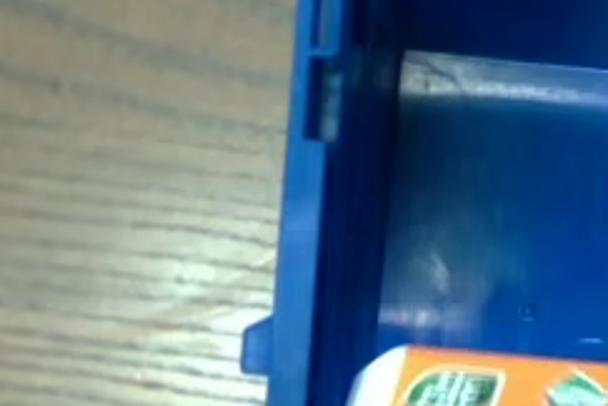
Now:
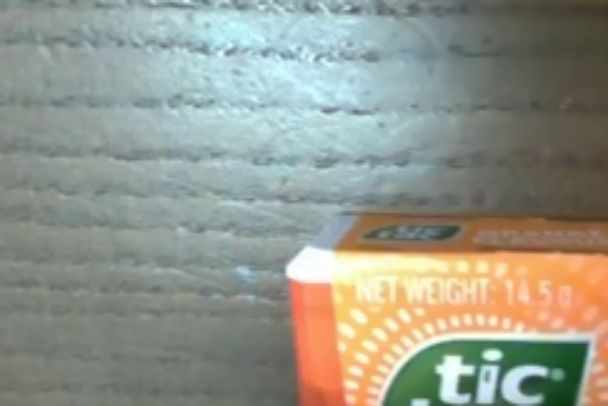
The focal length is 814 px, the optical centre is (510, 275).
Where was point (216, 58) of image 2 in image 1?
out of view
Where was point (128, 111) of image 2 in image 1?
out of view
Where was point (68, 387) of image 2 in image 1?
out of view
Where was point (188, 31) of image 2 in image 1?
out of view
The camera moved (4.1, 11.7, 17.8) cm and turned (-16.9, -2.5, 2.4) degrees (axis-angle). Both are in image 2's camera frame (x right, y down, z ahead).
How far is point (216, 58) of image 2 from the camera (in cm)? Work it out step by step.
Match in image 1: out of view, so can't triangulate
Depth ≈ 8.4 cm
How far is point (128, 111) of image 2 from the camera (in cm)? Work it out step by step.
Match in image 1: out of view, so can't triangulate
Depth ≈ 8.6 cm
